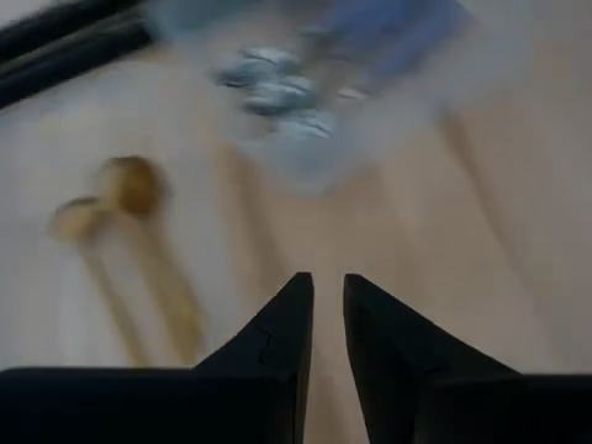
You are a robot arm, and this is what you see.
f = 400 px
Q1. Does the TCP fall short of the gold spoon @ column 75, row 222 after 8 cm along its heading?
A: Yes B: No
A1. A

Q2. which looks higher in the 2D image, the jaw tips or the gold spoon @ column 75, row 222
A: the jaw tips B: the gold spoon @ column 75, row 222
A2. B

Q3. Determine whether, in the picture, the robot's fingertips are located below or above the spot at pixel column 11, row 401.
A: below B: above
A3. B

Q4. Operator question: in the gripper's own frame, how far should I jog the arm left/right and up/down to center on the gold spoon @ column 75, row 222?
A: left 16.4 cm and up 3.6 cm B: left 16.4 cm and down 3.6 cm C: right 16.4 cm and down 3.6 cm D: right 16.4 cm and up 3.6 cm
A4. B

